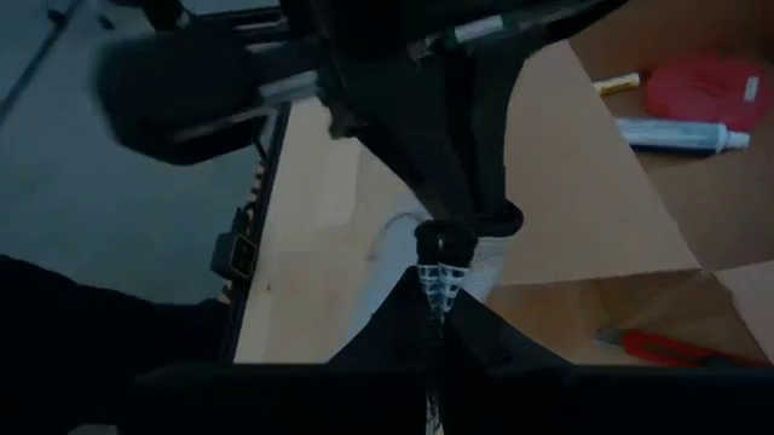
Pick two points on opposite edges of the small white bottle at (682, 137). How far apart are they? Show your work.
Physical size ≈ 3.4 cm
Edge pixels: (682, 151), (683, 121)
Size in pixels = sqrt((683 - 682)^2 + (151 - 121)^2) = 30 px
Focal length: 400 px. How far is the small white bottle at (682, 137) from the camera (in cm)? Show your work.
Depth = focal length * physical size / size in pixels = 400 * 3.4 / 30 = 45.3 cm
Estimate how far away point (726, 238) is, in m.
0.397
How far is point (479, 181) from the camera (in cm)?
14.0
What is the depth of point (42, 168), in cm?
172.9
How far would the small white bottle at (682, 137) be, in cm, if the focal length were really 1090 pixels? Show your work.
Depth = focal length * physical size / size in pixels = 1090 * 3.4 / 30 = 123.5 cm
